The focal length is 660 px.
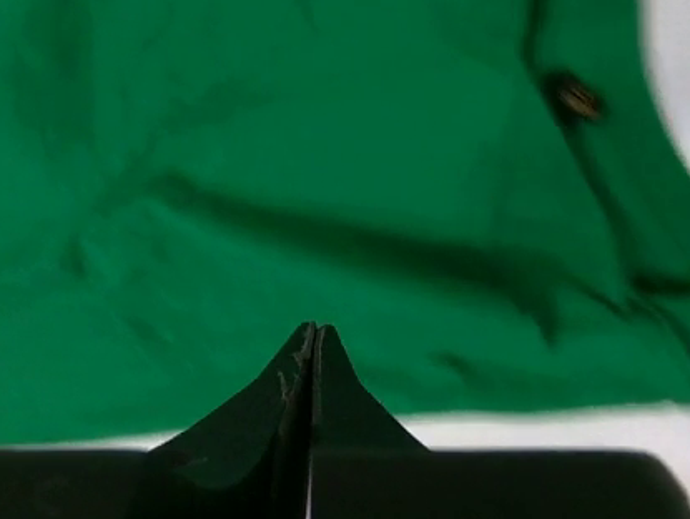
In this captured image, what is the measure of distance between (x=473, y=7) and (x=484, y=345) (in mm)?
125

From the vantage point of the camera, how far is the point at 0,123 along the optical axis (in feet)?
0.84

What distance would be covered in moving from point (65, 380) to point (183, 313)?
0.281 feet

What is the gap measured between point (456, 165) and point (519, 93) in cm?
3.1

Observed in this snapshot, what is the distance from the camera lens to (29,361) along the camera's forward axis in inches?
12.61

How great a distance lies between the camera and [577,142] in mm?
214

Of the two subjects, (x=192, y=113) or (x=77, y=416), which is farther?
(x=77, y=416)

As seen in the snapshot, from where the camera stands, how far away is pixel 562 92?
0.21m

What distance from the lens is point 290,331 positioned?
27.4 centimetres

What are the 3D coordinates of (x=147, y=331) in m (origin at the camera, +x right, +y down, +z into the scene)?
(-0.089, 0.033, 0.294)

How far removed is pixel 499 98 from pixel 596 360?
106 millimetres

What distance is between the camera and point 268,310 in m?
0.27

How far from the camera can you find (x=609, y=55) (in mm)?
201

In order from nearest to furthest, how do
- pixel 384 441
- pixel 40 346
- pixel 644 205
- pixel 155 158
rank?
pixel 384 441, pixel 644 205, pixel 155 158, pixel 40 346

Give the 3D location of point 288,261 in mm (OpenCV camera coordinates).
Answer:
(-22, 1, 258)

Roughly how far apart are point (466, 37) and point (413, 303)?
100 millimetres

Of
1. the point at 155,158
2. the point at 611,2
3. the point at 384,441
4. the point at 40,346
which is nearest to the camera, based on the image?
the point at 384,441

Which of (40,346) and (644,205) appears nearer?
(644,205)

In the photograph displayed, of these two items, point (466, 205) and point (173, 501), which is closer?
point (173, 501)

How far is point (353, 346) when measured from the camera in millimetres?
270

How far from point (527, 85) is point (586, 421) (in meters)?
0.14

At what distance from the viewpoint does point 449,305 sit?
0.25 metres

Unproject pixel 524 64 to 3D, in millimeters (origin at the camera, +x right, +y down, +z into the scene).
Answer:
(57, -62, 206)
